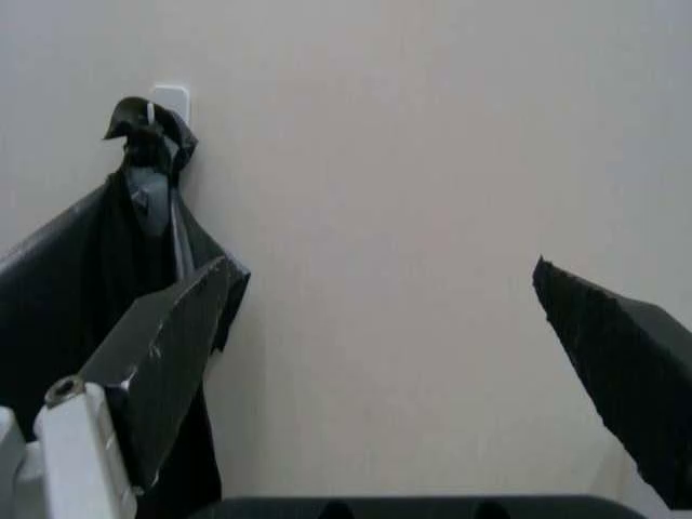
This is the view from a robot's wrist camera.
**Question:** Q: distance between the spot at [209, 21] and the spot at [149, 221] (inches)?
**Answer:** 7.6 inches

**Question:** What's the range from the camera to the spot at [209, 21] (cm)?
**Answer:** 42.1 centimetres

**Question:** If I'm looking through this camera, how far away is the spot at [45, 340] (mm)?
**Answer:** 356 millimetres

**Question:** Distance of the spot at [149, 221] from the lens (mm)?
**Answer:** 390 millimetres

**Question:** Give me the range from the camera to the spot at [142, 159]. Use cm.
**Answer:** 38.1 centimetres

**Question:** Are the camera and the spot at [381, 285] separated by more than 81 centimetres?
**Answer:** no

